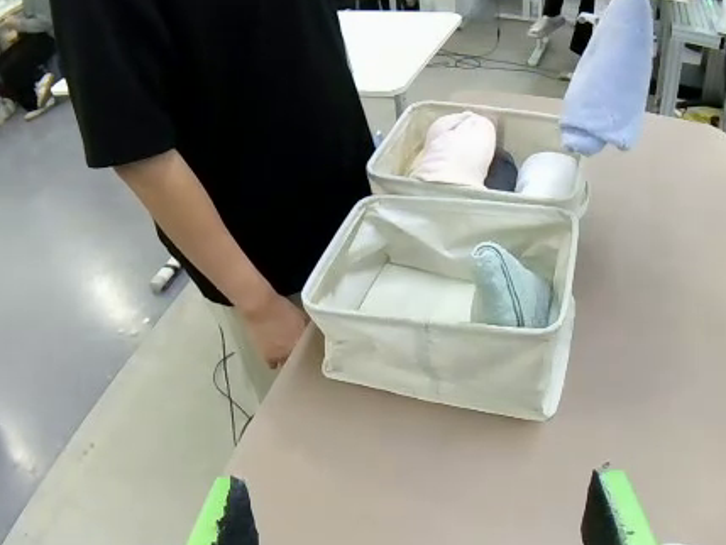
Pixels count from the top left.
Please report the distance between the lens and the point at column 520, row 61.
approx. 360.5 cm

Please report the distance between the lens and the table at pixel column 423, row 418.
approx. 66.2 cm

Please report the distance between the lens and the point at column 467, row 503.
approx. 57.9 cm

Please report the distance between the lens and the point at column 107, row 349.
approx. 207.2 cm

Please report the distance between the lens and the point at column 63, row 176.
approx. 309.6 cm

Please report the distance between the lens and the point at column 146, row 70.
approx. 61.7 cm

